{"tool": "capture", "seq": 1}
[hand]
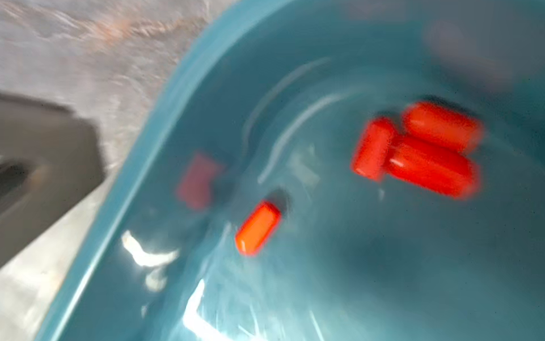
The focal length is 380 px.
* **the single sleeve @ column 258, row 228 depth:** 130 mm.
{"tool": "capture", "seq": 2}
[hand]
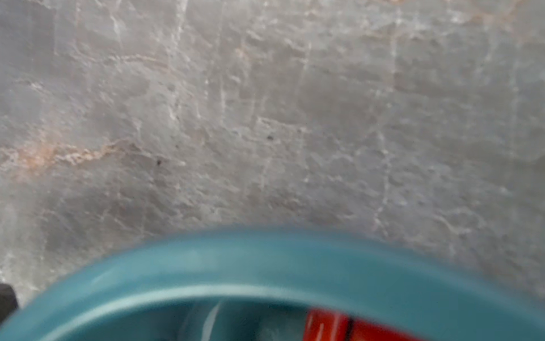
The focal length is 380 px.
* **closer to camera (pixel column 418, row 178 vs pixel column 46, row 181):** Pixel column 418, row 178.
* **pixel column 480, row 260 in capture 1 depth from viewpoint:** 125 mm.
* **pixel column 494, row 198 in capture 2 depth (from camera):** 93 mm.
